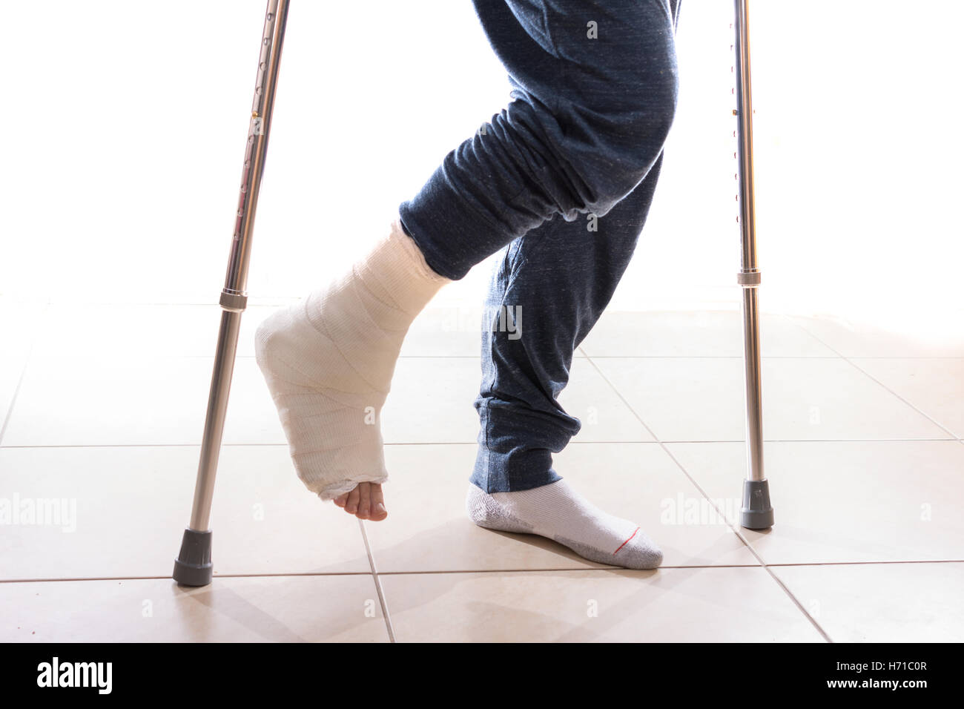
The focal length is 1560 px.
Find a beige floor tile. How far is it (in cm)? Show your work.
Location: (595, 606)
Edges: (386, 602), (799, 609)
Span in pixels = √((799 - 386)² + (609 - 602)²) = 413 px
Physical span ≈ 45.0 cm
Depth = focal length × physical span / span in pixels = 1560 × 45.0 / 413 = 170.0 cm
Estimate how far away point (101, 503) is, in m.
1.902
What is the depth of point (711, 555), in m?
1.832
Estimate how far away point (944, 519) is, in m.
1.955
